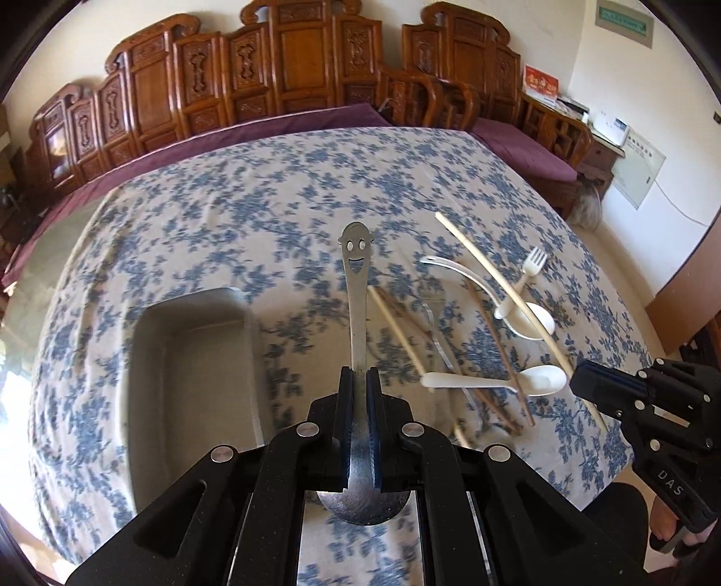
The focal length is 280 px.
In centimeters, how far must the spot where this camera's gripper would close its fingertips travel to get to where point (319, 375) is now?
11.8

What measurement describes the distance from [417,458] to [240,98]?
1337 mm

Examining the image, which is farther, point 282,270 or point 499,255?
point 499,255

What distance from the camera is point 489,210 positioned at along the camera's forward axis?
397 millimetres

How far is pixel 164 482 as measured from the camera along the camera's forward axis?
15.9cm

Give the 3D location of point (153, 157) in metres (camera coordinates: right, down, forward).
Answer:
(-0.868, -0.627, 0.798)

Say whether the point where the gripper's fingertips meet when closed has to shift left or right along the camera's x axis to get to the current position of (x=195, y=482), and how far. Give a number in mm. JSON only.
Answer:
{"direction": "left", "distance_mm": 43}

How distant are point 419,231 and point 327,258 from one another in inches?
5.11

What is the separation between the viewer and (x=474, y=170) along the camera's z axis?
0.478 metres

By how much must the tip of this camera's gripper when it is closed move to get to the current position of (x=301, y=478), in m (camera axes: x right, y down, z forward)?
(-0.016, 0.013, -0.066)

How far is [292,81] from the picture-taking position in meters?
0.867

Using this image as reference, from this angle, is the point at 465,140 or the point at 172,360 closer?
the point at 172,360

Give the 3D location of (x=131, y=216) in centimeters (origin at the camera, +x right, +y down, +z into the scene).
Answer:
(-44.0, -17.4, 37.7)

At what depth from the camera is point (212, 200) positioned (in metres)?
0.387

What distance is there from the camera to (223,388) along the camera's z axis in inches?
8.83

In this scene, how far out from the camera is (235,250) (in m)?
0.323

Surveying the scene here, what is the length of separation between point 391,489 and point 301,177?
1.508 ft

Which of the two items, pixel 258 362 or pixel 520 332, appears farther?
pixel 520 332

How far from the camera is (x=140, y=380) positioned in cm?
18.4

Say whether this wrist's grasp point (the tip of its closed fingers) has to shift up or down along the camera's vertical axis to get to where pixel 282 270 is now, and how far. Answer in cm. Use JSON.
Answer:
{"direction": "up", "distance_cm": 7.6}

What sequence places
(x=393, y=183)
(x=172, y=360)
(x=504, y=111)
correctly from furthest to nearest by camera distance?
1. (x=504, y=111)
2. (x=393, y=183)
3. (x=172, y=360)

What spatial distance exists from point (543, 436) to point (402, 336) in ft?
0.585

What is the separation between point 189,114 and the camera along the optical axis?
0.828 m

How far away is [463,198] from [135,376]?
0.496m

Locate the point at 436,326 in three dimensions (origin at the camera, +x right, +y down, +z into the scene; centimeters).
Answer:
(7.6, 2.0, 26.8)

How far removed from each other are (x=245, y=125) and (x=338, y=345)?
3.615 ft

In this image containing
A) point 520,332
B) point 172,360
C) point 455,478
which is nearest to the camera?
point 455,478
